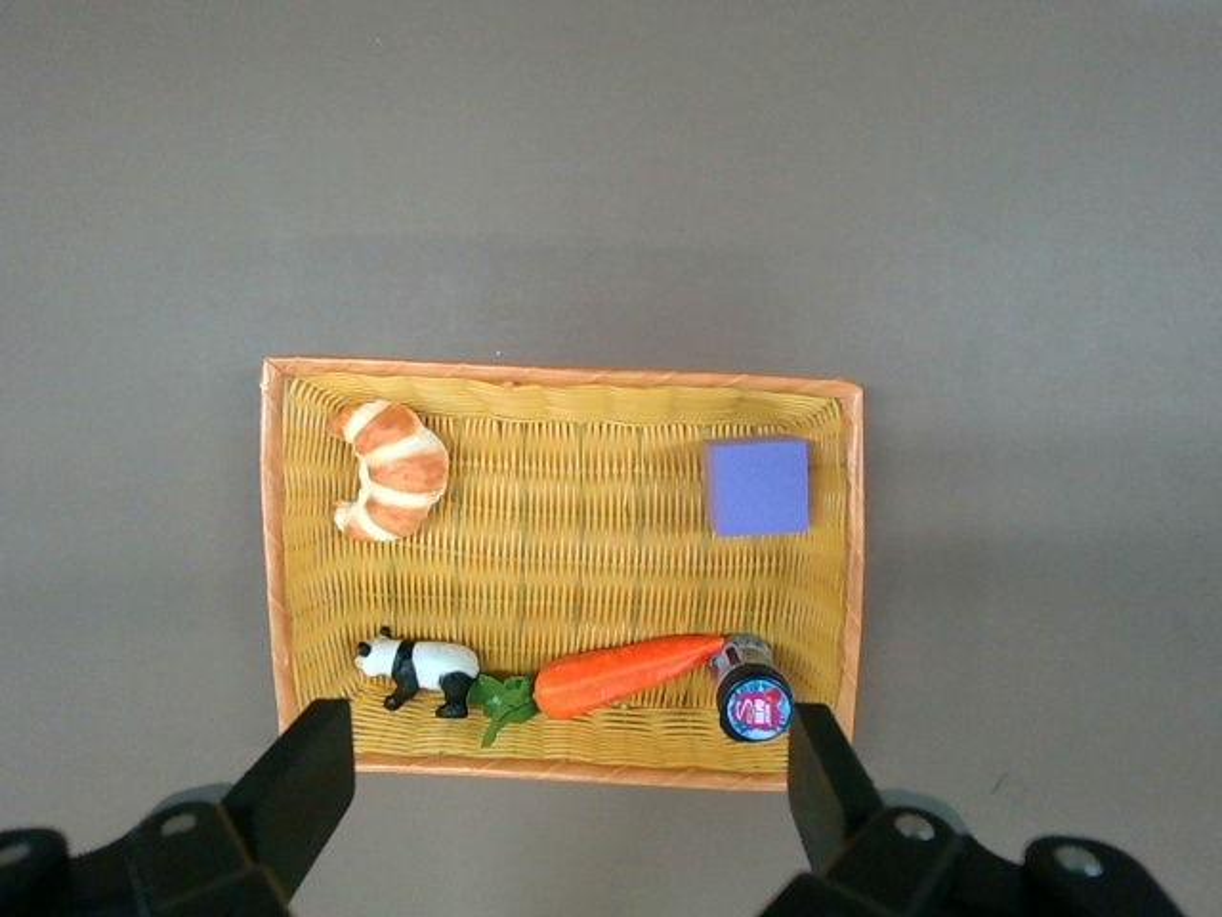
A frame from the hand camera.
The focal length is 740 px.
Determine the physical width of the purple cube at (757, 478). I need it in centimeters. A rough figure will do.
7 cm wide.
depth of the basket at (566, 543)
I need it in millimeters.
548 mm.
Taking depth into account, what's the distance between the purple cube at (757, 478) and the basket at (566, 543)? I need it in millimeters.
Just about 154 mm.
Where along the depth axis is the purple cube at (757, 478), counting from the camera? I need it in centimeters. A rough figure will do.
It's roughly 48 cm from the lens.
